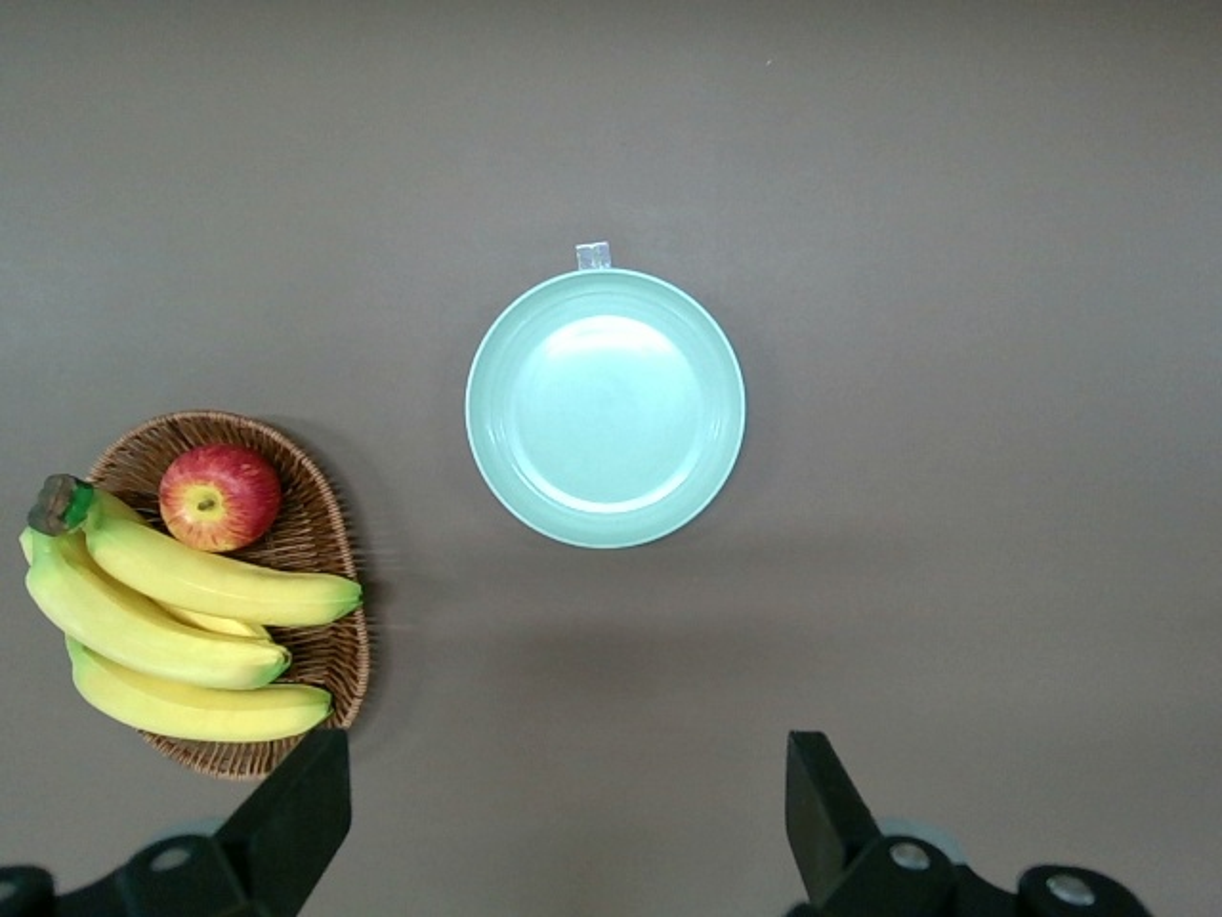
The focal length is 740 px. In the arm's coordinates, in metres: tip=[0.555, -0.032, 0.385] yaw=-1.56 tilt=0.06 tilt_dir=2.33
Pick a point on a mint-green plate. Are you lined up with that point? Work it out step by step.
Mint-green plate: pixel (604, 386)
Where the gripper would land: (628, 482)
Error right in the image: about -0.016 m
Error up in the image: about 0.070 m
Image right, in the arm's axes = (cos(yaw), sin(yaw)) = (cos(-1.56), sin(-1.56)) = (0.011, -1.000)
Image up, in the arm's axes = (-sin(yaw), cos(yaw)) = (1.000, 0.011)
Move = error right * image right + error up * image up = -0.016 * (0.011, -1.000) + 0.070 * (1.000, 0.011) = (0.070, 0.017) m
New position = tip + move = (0.555, -0.032) + (0.070, 0.017) = (0.625, -0.015) m
Length of the move = sqrt(0.070^2 + 0.017^2) = 0.072 m
Lined up (within 0.02 m)? 0.072 >= 0.02, so no
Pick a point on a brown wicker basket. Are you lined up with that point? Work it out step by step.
Brown wicker basket: pixel (308, 539)
Where the gripper would land: (628, 482)
Error right in the image: about -0.239 m
Error up in the image: about -0.038 m
Image right, in the arm's axes = (cos(yaw), sin(yaw)) = (cos(-1.56), sin(-1.56)) = (0.011, -1.000)
Image up, in the arm's axes = (-sin(yaw), cos(yaw)) = (1.000, 0.011)
Move = error right * image right + error up * image up = -0.239 * (0.011, -1.000) + (-0.038) * (1.000, 0.011) = (-0.041, 0.239) m
New position = tip + move = (0.555, -0.032) + (-0.041, 0.239) = (0.514, 0.207) m
Length of the move = sqrt((-0.041)^2 + 0.239^2) = 0.242 m
Lined up (within 0.02 m)? 0.242 >= 0.02, so no
